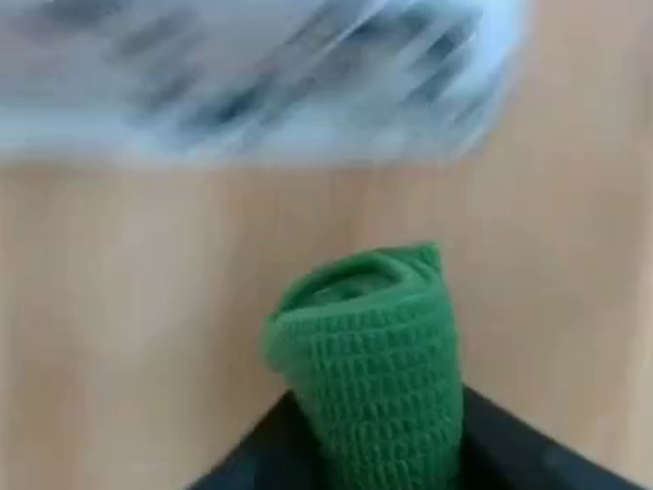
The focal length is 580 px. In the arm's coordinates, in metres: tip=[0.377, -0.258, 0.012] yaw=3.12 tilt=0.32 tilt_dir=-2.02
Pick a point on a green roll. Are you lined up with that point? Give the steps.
Green roll: pixel (373, 387)
Where the gripper would land: (369, 387)
Offset right in the picture ≈ -0.006 m
Offset up in the picture ≈ 0.007 m
Picture right, in the arm's axes = (cos(yaw), sin(yaw)) = (cos(3.12), sin(3.12)) = (-1.000, 0.022)
Picture up, in the arm's axes = (-sin(yaw), cos(yaw)) = (-0.022, -1.000)
Move = offset right · picture right + offset up · picture up = -0.006 · (-1.000, 0.022) + 0.007 · (-0.022, -1.000) = (0.006, -0.007) m
New position = tip + move = (0.377, -0.258) + (0.006, -0.007) = (0.383, -0.265) m
Distance to move = √(0.006² + (-0.007)²) = 0.009 m
Lined up (within 0.02 m)? 0.009 < 0.02, so yes
